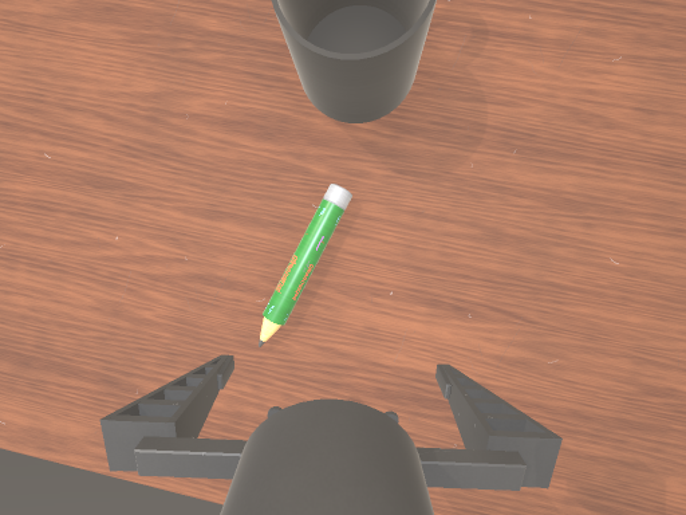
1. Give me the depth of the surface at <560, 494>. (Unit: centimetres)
~23.2 centimetres
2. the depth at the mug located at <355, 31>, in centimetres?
~23.6 centimetres
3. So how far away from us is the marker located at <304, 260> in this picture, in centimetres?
~22.5 centimetres
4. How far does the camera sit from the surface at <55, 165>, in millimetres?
~257 millimetres
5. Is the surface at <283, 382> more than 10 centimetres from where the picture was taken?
yes
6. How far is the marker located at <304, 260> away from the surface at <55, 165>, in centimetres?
~22.0 centimetres
